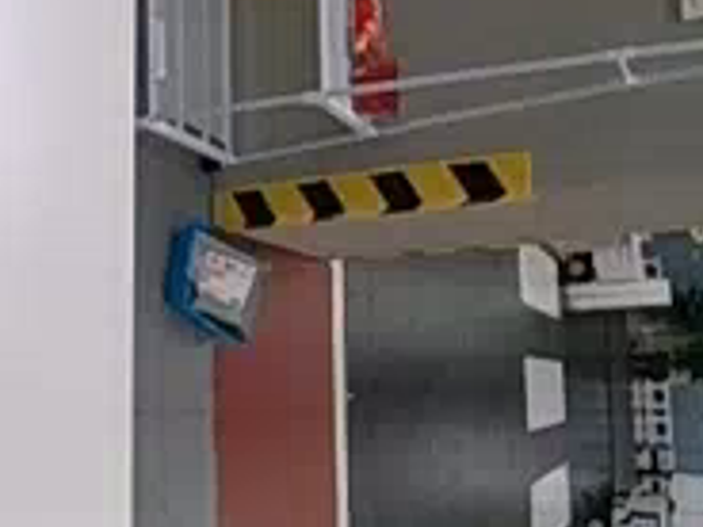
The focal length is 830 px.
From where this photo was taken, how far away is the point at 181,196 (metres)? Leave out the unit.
2.05
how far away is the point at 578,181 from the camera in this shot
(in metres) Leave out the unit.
1.91
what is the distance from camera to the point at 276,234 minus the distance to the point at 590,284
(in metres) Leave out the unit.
-6.53
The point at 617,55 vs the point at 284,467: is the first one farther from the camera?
no
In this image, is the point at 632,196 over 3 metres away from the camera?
no
